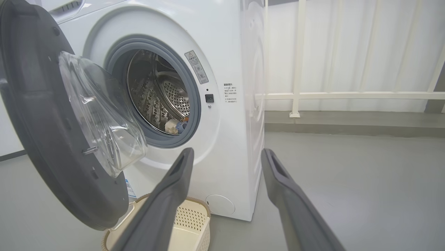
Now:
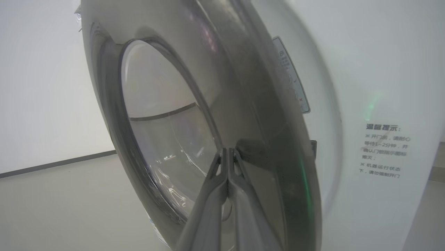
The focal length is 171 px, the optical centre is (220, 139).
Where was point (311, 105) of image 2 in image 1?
[208, 78]
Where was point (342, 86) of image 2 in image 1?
[217, 70]
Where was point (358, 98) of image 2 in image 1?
[221, 75]
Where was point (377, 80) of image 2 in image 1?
[224, 68]
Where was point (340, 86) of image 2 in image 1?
[216, 70]
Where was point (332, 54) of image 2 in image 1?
[212, 59]
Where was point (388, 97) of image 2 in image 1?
[227, 74]
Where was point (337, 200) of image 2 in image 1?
[222, 117]
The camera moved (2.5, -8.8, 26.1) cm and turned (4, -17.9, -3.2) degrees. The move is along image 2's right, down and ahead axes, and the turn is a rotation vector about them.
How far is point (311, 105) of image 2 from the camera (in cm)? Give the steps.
Same point in image 1: (208, 78)
Lens distortion: small
With the camera's turn undone = (208, 78) rotated by (-4, 17.9, 3.2) degrees = (265, 91)
Parallax in x = 265 - 311 = -46 px
Pixels from centre = 265 - 220 = 45 px
Depth = (focal length * move right - pixels from centre * move ahead) / parallax = (171 * 2.5 - 45 * 26.1) / (-46) = (427.5 - 1174.5) / (-46) = -747 / (-46) = 16.2 cm
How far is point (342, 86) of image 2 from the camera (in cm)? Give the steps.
Same point in image 1: (217, 70)
Lens distortion: small
With the camera's turn undone = (217, 70) rotated by (-4, 17.9, 3.2) degrees = (275, 82)
Parallax in x = 275 - 342 = -67 px
Pixels from centre = 275 - 220 = 55 px
Depth = (focal length * move right - pixels from centre * move ahead) / parallax = (171 * 2.5 - 55 * 26.1) / (-67) = (427.5 - 1435.5) / (-67) = -1008 / (-67) = 15.0 cm
